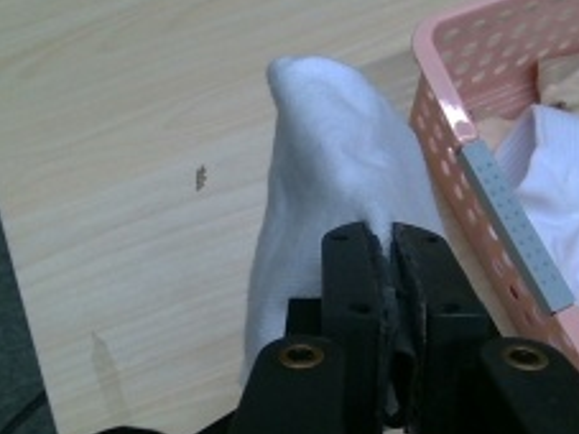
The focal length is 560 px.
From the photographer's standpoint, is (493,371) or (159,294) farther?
(159,294)

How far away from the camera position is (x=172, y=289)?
0.994 feet

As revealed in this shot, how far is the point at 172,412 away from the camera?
280mm

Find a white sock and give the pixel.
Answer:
(327,167)

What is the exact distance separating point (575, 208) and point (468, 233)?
5.6 centimetres

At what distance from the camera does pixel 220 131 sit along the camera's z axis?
1.102 ft

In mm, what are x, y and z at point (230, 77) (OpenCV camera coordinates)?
(-35, -85, 349)

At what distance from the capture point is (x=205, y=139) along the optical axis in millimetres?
334

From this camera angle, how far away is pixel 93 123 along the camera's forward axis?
34.1cm

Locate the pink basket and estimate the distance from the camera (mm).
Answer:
[455, 128], 237 mm

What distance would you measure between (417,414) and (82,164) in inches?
11.50

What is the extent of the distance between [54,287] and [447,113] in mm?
222

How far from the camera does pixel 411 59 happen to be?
0.35 meters

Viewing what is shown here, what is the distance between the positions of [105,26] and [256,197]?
15.3 centimetres

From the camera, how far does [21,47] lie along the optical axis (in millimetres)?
362

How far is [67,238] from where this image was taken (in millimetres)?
316

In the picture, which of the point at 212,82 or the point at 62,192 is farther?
the point at 212,82

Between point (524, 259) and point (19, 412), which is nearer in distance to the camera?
point (524, 259)

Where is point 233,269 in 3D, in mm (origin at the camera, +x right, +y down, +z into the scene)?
(-30, 29, 306)
